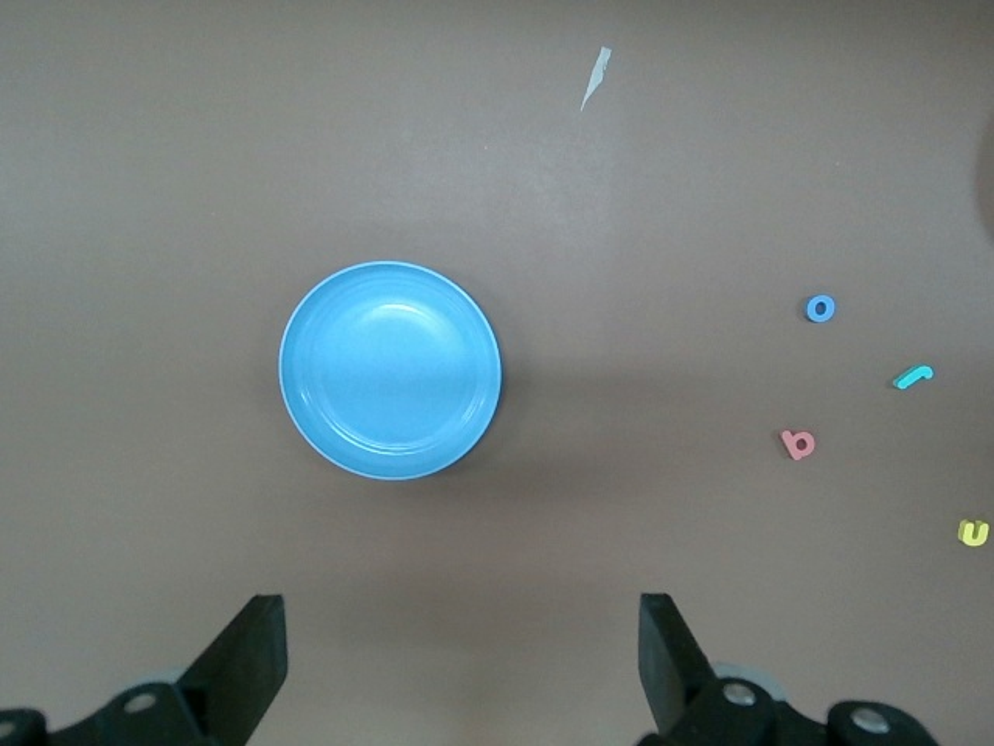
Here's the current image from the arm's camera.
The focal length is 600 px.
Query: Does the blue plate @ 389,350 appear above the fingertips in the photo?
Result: Yes.
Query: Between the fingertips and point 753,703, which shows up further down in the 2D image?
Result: In the 2D image, point 753,703 appears further down.
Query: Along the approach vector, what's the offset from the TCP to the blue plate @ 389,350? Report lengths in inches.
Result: I'd say 15.3 inches.
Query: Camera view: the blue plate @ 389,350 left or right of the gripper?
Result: Confirmed: left.
